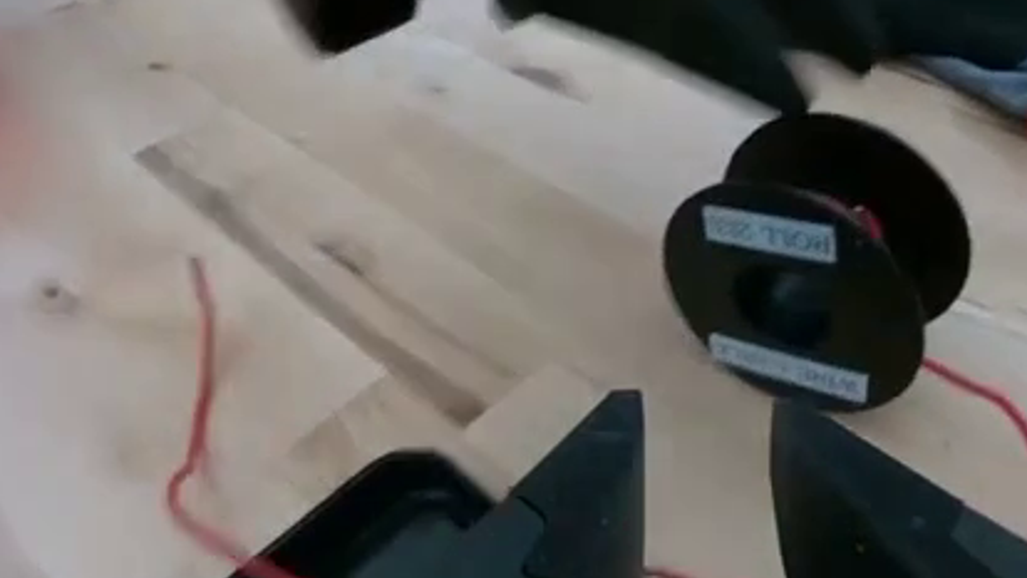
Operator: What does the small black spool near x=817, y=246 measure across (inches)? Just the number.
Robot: 2.8
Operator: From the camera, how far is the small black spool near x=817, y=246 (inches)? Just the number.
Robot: 6.8
